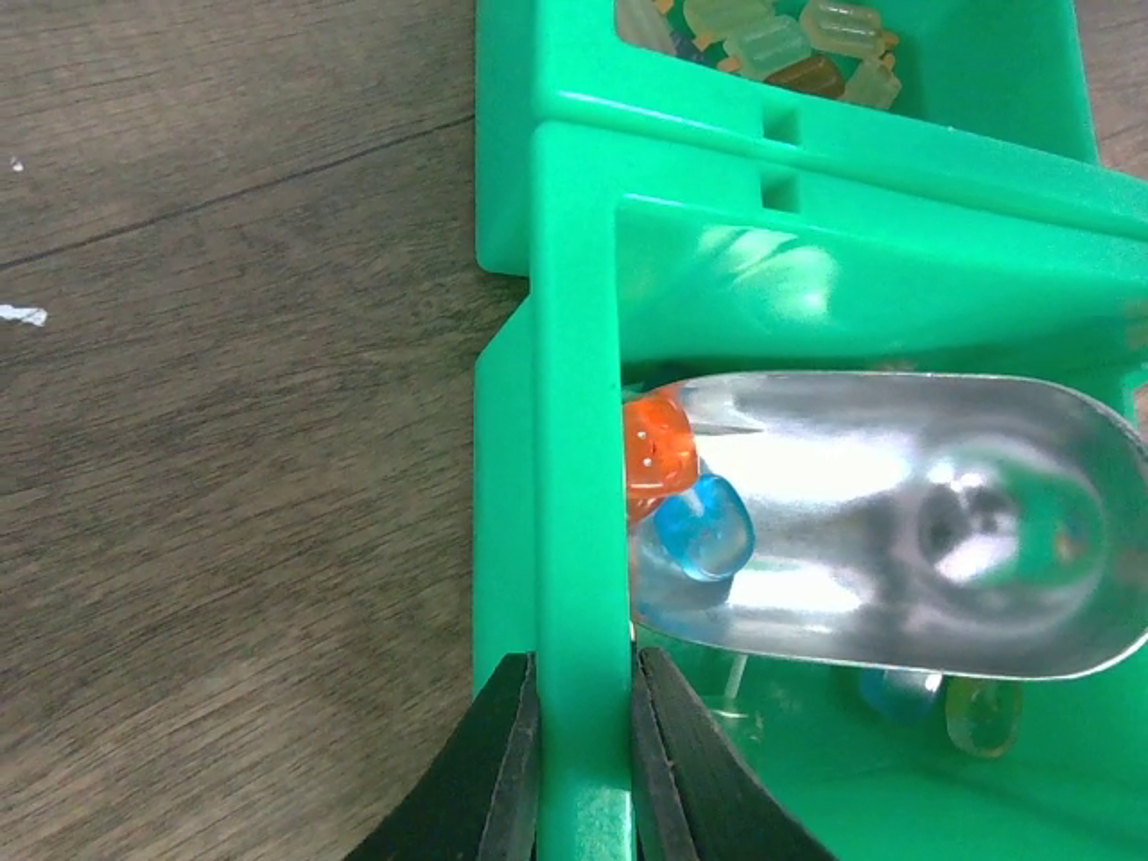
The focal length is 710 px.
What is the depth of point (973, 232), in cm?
12.2
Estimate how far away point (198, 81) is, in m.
0.15
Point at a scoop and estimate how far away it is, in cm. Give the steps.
Position in the image: (951, 521)
Endpoints: (882, 666), (901, 373)
Apparent size = √((901 − 882)² + (666 − 373)²) = 294 px
Real size ≈ 6.1 cm
Distance = focal length × real size / apparent size = 710 × 6.1 / 294 = 14.7 cm
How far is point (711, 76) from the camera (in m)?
0.10
